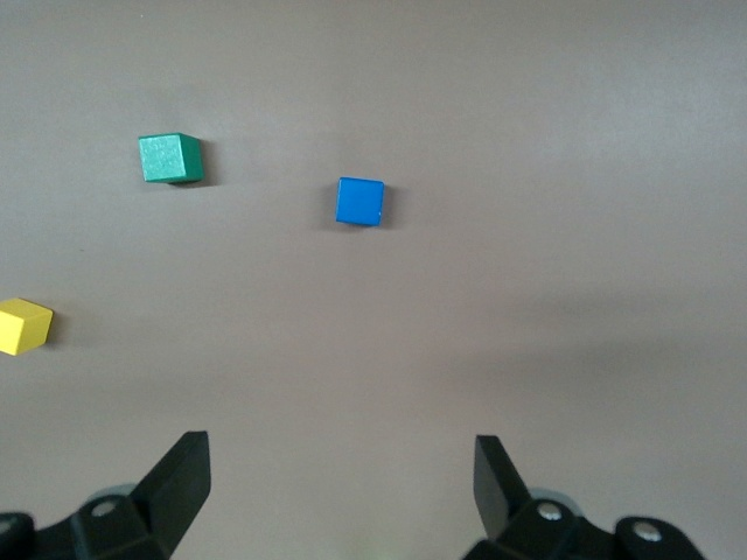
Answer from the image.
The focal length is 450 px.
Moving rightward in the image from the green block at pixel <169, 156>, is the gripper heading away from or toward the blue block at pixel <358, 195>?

Toward

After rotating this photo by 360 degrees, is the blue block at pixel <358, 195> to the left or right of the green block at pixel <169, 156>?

Right

